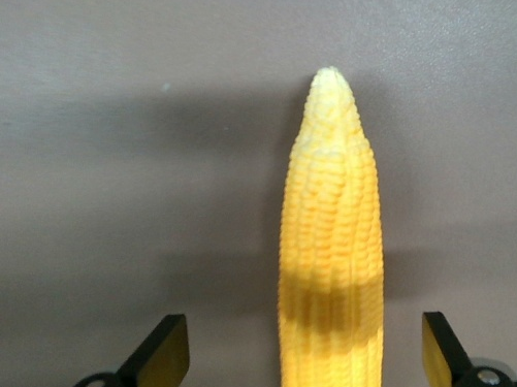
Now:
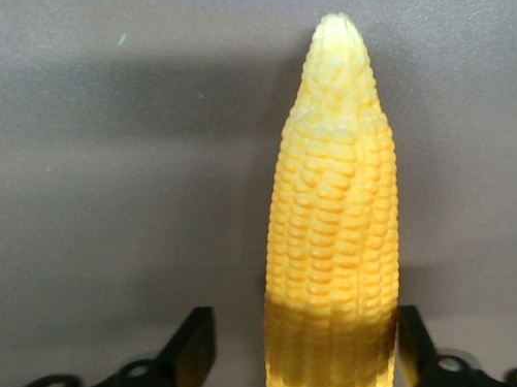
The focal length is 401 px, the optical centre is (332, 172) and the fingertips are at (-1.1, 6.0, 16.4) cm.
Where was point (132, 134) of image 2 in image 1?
[170, 159]
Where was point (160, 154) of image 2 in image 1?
[192, 173]
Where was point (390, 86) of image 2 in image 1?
[372, 116]
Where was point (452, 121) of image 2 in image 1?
[422, 142]
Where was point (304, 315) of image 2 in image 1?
[309, 293]
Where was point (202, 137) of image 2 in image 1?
[226, 159]
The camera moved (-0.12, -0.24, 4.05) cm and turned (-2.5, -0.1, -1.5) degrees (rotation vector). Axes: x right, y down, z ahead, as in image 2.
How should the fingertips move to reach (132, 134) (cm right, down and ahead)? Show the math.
Match in image 1: (170, 159)
Lens distortion: small
Corrected for the turn = (170, 159) rotated by (2.5, 0.1, 1.5) degrees = (171, 137)
Parallax in x = 171 − 132 = 39 px
Pixels from centre = 171 − 332 = -161 px
Depth = (focal length × move right − pixels from centre × move ahead) ÷ parallax = (401 × (-0.12) − (-161) × 4.05) ÷ 39 = (-48.12 − (-652.05)) ÷ 39 = 603.93 ÷ 39 = 15.5 cm
Right of the camera = (x − centre x) × depth ÷ focal length = (132 − 332) × 15.5 ÷ 401 = -7.7 cm
Down from the camera = (y − centre y) × depth ÷ focal length = (134 − 172) × 15.5 ÷ 401 = -1.5 cm
From the fingertips = (right, down, depth) − fingertips = (-7.7, -1.5, 15.5) − (-1.1, 6.0, 16.4) = (-6.6, -7.5, -0.9) cm
Between the fingers? no
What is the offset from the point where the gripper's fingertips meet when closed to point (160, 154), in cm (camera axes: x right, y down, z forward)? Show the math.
Match in image 1: (192, 173)
Lens distortion: small
Corrected for the turn = (192, 173) rotated by (2.5, 0.1, 1.5) degrees = (193, 152)
Parallax in x = 193 − 160 = 33 px
Pixels from centre = 193 − 332 = -139 px
Depth = (focal length × move right − pixels from centre × move ahead) ÷ parallax = (401 × (-0.12) − (-139) × 4.05) ÷ 33 = (-48.12 − (-562.95)) ÷ 33 = 514.83 ÷ 33 = 15.6 cm
Right of the camera = (x − centre x) × depth ÷ focal length = (160 − 332) × 15.6 ÷ 401 = -6.7 cm
Down from the camera = (y − centre y) × depth ÷ focal length = (154 − 172) × 15.6 ÷ 401 = -0.7 cm
From the fingertips = (right, down, depth) − fingertips = (-6.7, -0.7, 15.6) − (-1.1, 6.0, 16.4) = (-5.6, -6.7, -0.8) cm
Between the fingers? no
